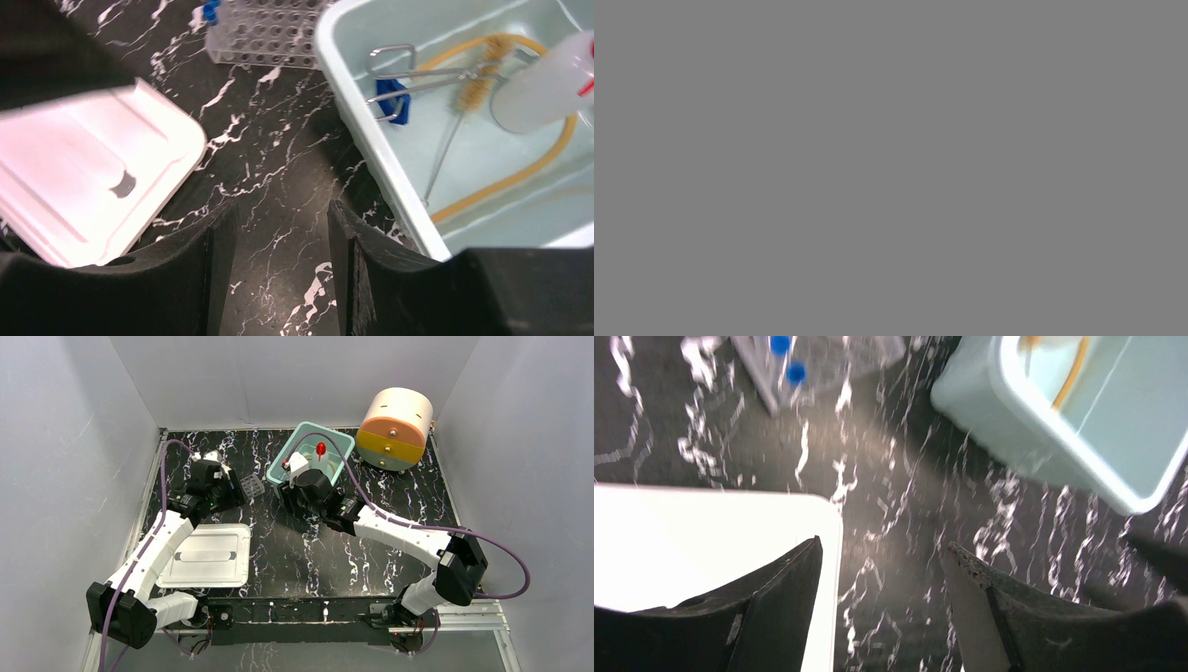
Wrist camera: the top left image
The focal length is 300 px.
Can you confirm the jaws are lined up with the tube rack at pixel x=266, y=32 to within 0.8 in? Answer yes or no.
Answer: No.
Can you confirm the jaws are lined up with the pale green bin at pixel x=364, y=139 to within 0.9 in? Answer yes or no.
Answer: No.
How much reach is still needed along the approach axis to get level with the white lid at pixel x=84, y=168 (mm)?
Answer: 152 mm.
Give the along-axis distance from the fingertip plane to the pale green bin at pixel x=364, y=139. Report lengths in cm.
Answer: 6.0 cm.
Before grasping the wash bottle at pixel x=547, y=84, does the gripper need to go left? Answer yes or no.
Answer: No.
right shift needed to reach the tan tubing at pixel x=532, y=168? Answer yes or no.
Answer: Yes.
